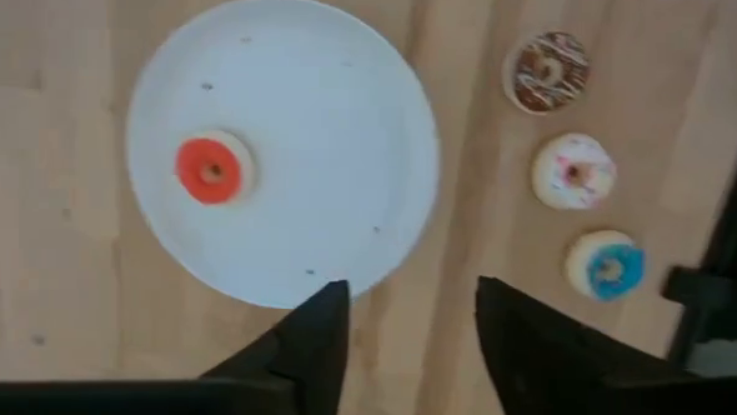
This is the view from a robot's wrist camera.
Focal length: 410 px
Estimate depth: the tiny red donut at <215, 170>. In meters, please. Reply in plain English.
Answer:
In this image, the depth of the tiny red donut at <215, 170> is roughly 0.261 meters.
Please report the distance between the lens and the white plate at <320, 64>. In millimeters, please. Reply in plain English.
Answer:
The estimated depth of the white plate at <320, 64> from the camera is 254 millimeters.
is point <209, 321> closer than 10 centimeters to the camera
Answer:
no
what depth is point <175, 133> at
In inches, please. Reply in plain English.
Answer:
From where the picture was taken, point <175, 133> is about 10.4 inches away.
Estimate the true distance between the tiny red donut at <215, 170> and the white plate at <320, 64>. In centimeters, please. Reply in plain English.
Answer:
Straight-line distance, the tiny red donut at <215, 170> to the white plate at <320, 64>: 9.5 centimeters.
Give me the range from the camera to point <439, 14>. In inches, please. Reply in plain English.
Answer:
The distance between the lens and point <439, 14> is 9.8 inches.
